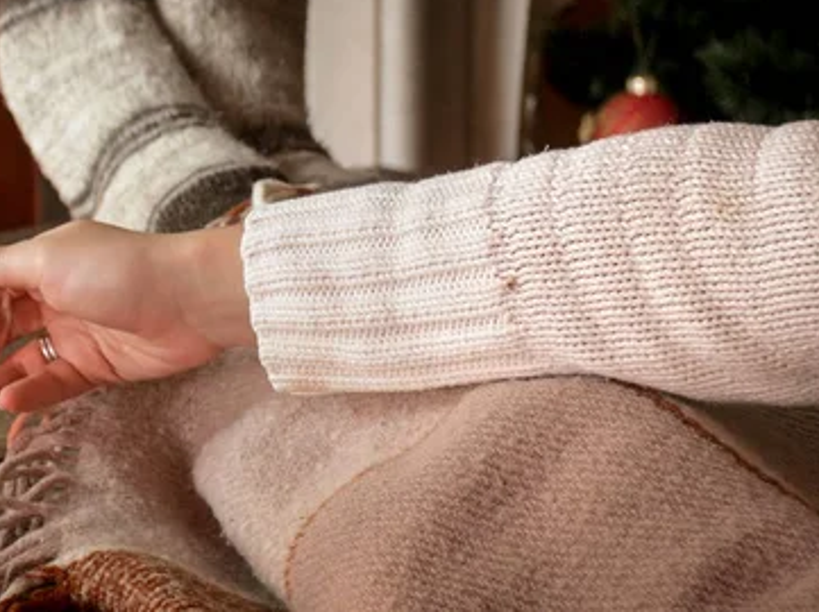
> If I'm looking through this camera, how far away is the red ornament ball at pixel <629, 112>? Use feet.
5.9 ft
